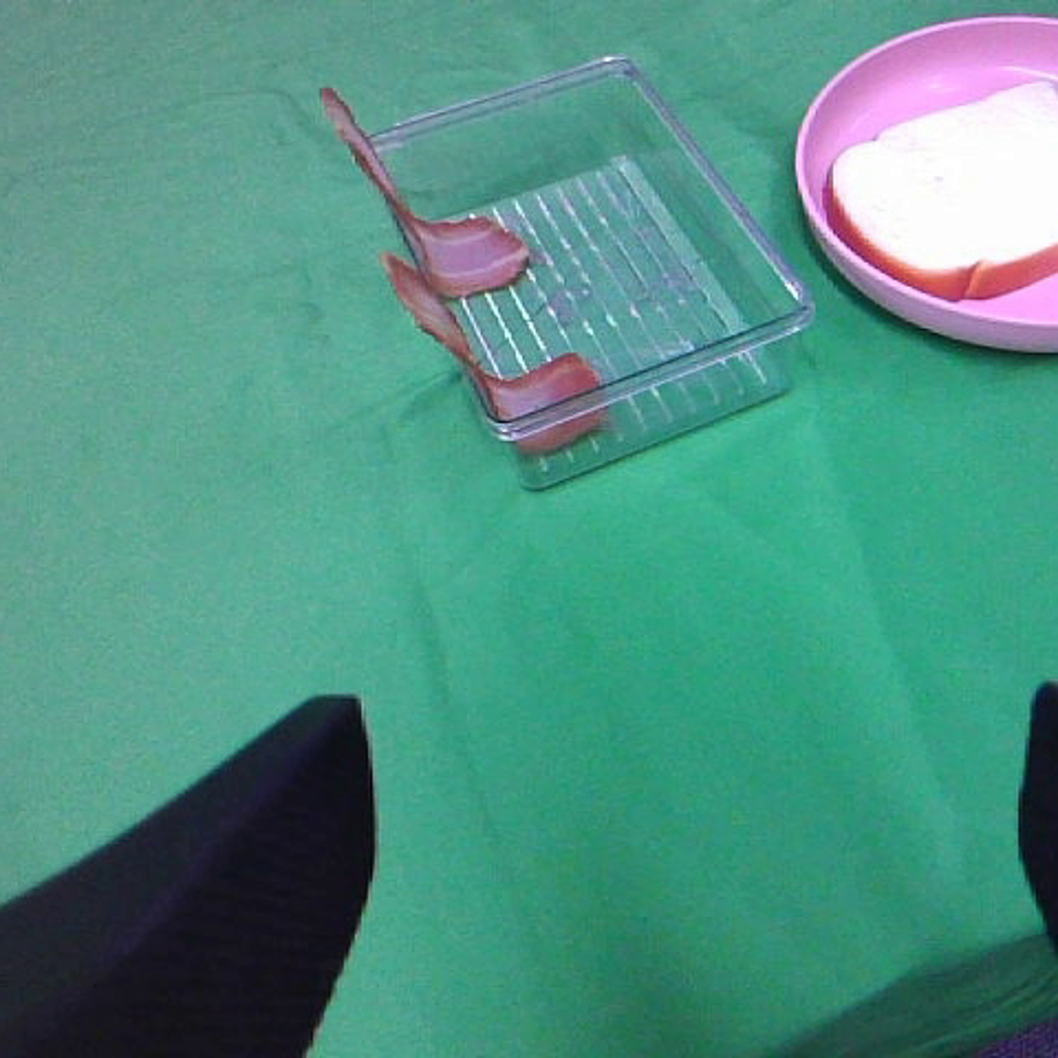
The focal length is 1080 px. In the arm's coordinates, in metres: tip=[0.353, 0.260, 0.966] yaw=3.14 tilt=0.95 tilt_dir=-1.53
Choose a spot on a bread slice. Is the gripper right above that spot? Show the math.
Bread slice: pixel (973, 199)
Spot straight below the gripper: (713, 1039)
Error right in the image: about 0.116 m
Error up in the image: about 0.325 m
Image right, in the arm's axes = (cos(yaw), sin(yaw)) = (cos(3.14), sin(3.14)) = (-1.000, 0.002)
Image up, in the arm's axes = (-sin(yaw), cos(yaw)) = (-0.002, -1.000)
Move = error right * image right + error up * image up = 0.116 * (-1.000, 0.002) + 0.325 * (-0.002, -1.000) = (-0.117, -0.325) m
Goal = tip + move = (0.353, 0.260) + (-0.117, -0.325) = (0.236, -0.065) m
Distance to move = sqrt((-0.117)^2 + (-0.325)^2) = 0.345 m
Lined up (within 0.02 m)? 0.345 >= 0.02, so no
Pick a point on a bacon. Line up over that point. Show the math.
Bacon: pixel (567, 375)
Spot straight below the gripper: (713, 1039)
Error right in the image: about -0.058 m
Error up in the image: about 0.248 m
Image right, in the arm's axes = (cos(yaw), sin(yaw)) = (cos(3.14), sin(3.14)) = (-1.000, 0.002)
Image up, in the arm's axes = (-sin(yaw), cos(yaw)) = (-0.002, -1.000)
Move = error right * image right + error up * image up = -0.058 * (-1.000, 0.002) + 0.248 * (-0.002, -1.000) = (0.058, -0.248) m
Goal = tip + move = (0.353, 0.260) + (0.058, -0.248) = (0.411, 0.012) m
Distance to move = sqrt(0.058^2 + (-0.248)^2) = 0.255 m
Already lined up (within 0.02 m)? 0.255 >= 0.02, so no
